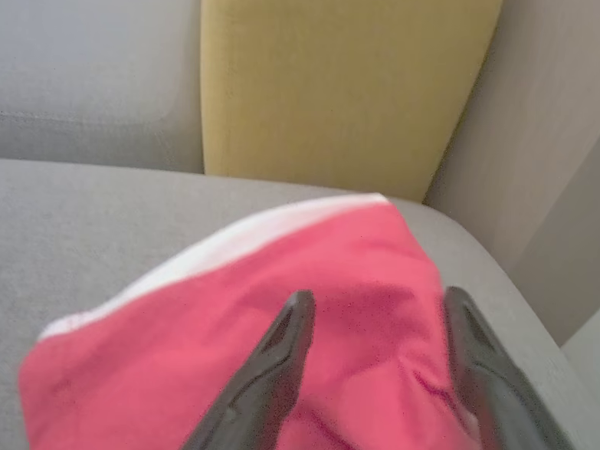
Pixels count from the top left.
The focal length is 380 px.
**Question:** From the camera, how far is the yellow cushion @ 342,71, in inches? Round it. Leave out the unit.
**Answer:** 16

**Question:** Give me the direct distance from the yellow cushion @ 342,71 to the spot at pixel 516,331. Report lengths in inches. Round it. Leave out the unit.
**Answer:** 12

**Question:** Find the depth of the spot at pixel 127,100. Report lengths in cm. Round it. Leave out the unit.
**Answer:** 53

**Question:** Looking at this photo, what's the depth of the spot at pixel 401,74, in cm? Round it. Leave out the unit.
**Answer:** 42

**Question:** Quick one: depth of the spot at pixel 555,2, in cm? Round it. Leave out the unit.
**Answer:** 36

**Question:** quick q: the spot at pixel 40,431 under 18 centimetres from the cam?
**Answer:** yes

